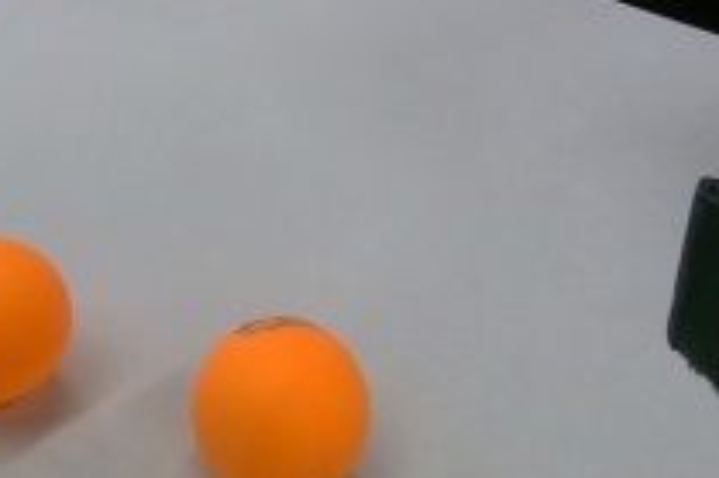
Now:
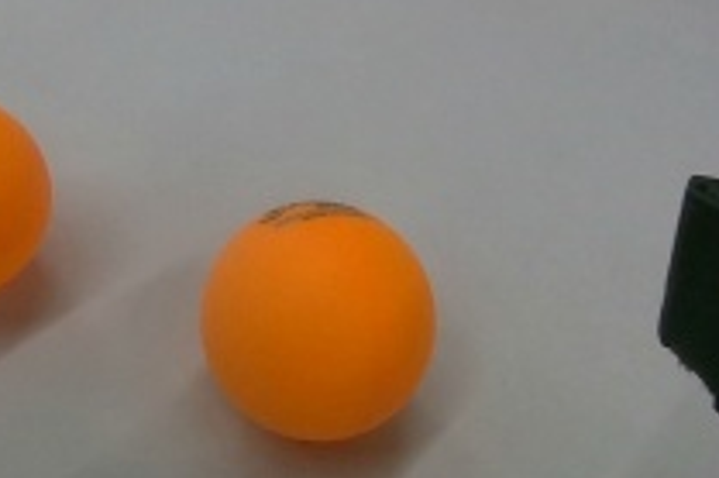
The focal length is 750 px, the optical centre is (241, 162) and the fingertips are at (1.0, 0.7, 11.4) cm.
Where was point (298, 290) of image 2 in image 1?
[265, 380]
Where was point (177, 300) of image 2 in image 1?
[171, 402]
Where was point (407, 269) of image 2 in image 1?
[348, 367]
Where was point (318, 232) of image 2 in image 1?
[279, 338]
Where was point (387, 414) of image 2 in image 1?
out of view
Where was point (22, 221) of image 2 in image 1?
[46, 340]
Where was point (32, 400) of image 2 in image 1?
out of view
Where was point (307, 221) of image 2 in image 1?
[271, 331]
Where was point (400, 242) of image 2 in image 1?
[342, 347]
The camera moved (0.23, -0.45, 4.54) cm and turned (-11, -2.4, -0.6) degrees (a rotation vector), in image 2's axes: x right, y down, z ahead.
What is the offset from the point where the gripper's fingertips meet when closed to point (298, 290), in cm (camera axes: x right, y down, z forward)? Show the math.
In image 1: (265, 380)
Lens distortion: small
Corrected for the turn = (265, 380) rotated by (11, 2.4, 0.6) degrees = (294, 231)
Disparity in y = 231 - 290 = -59 px
Pixels from centre = 231 - 162 = 69 px
Depth = (focal length * move down - pixels from centre * move ahead) / disparity = (750 * (-0.45) - 69 * 4.54) / (-59) = (-337.5 - 313.26) / (-59) = -650.76 / (-59) = 11.0 cm
Right of the camera = (x - centre x) * depth / focal length = (298 - 241) * 11.0 / 750 = 0.8 cm
Down from the camera = (y - centre y) * depth / focal length = (290 - 162) * 11.0 / 750 = 1.9 cm
From the fingertips = (right, down, depth) - fingertips = (0.8, 1.9, 11.0) - (1.0, 0.7, 11.4) = (-0.2, 1.2, -0.4) cm
Would the fingertips close on that exact spot? yes
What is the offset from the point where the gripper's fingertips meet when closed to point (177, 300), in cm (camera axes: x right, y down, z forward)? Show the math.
In image 1: (171, 402)
Lens distortion: small
Corrected for the turn = (171, 402) rotated by (11, 2.4, 0.6) degrees = (203, 250)
Disparity in y = 250 - 300 = -50 px
Pixels from centre = 250 - 162 = 88 px
Depth = (focal length * move down - pixels from centre * move ahead) / disparity = (750 * (-0.45) - 88 * 4.54) / (-50) = (-337.5 - 399.52) / (-50) = -737.02 / (-50) = 14.7 cm
Right of the camera = (x - centre x) * depth / focal length = (177 - 241) * 14.7 / 750 = -1.3 cm
Down from the camera = (y - centre y) * depth / focal length = (300 - 162) * 14.7 / 750 = 2.7 cm
From the fingertips = (right, down, depth) - fingertips = (-1.3, 2.7, 14.7) - (1.0, 0.7, 11.4) = (-2.3, 2.0, 3.3) cm
Would the fingertips close on that exact spot? no
